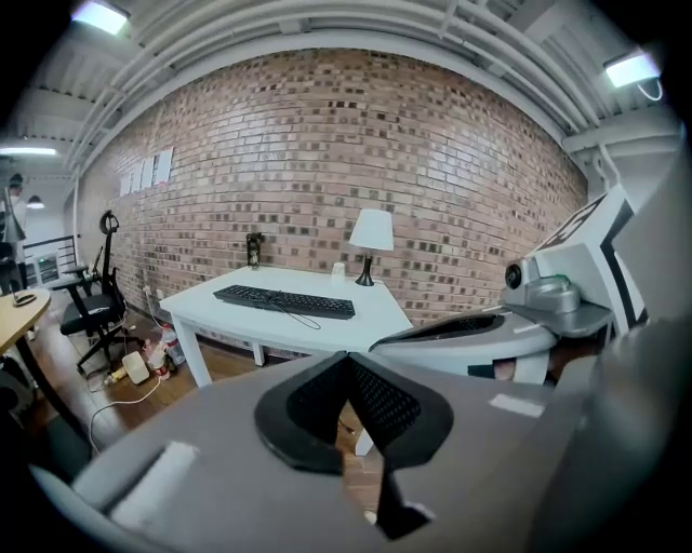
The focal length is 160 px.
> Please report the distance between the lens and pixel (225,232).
34.9 in
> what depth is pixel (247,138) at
29.3 in
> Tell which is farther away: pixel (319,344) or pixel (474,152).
pixel (474,152)
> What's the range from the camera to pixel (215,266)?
36.9 in
